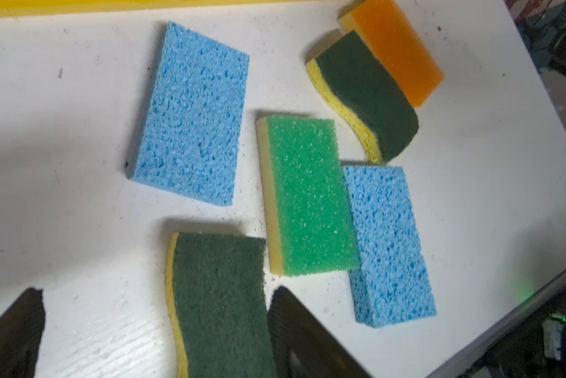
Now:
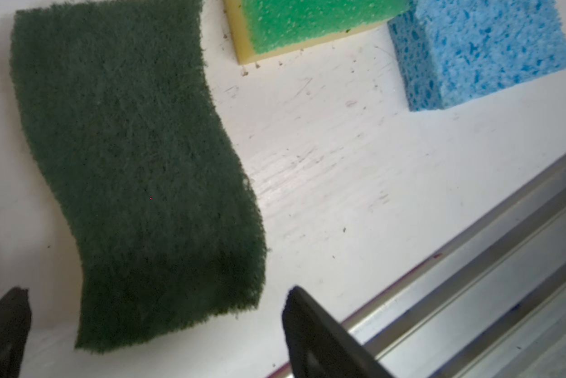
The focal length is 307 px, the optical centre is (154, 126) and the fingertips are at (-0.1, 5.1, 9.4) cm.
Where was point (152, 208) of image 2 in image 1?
[230, 362]
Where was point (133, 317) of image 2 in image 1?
out of view
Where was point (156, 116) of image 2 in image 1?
[238, 306]
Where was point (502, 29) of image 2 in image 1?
[403, 285]
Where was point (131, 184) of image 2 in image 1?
[222, 345]
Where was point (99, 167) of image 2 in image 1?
[208, 331]
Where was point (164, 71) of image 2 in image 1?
[245, 281]
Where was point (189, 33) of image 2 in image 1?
[259, 263]
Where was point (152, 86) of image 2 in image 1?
[238, 289]
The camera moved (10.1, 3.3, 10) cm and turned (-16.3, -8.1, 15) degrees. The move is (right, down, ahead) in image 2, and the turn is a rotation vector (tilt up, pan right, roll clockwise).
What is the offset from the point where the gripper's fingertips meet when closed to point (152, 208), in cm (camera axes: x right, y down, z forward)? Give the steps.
Match in image 1: (230, 362)
Lens distortion: small
Corrected for the turn = (230, 362) rotated by (16.3, 8.1, -15) degrees = (306, 226)
Disparity in x = 306 - 152 = 154 px
Pixels from centre = 306 - 154 = 152 px
Depth = (focal length * move right - pixels from centre * move ahead) / disparity = (307 * 10.1 - 152 * 10) / 154 = (3100.7 - 1520) / 154 = 1580.7 / 154 = 10.3 cm
Right of the camera: about 0.0 cm
Down from the camera: about 2.6 cm
Offset = (right, down, depth) - fingertips = (0.0, 2.6, 10.3) - (-0.1, 5.1, 9.4) = (0.1, -2.5, 0.9) cm
Is that point where the fingertips would close? no
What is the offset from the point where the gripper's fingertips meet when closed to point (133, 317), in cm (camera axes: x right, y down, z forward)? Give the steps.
Match in image 1: out of view, so can't triangulate
Depth: about 10.2 cm
Right of the camera: about -0.7 cm
Down from the camera: about 6.0 cm
Offset = (right, down, depth) - fingertips = (-0.7, 6.0, 10.2) - (-0.1, 5.1, 9.4) = (-0.6, 0.9, 0.8) cm
Is that point where the fingertips would close? maybe
